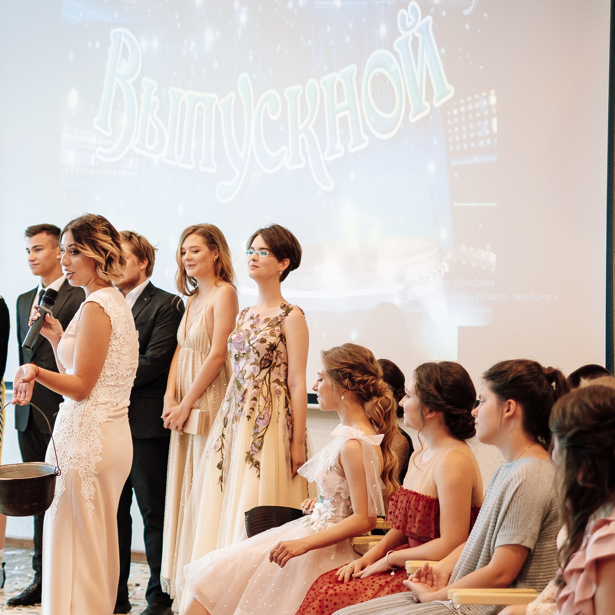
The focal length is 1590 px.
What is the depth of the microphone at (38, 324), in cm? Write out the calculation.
Edges: (53, 288), (26, 349)
Physical span parallel to the image plane ≈ 23.8 cm
Span in the image = sqrt((53 - 26)^2 + (349 - 288)^2) = 67 px
Distance = focal length * physical span / span in the image = 1590 * 23.8 / 67 = 564.8 cm
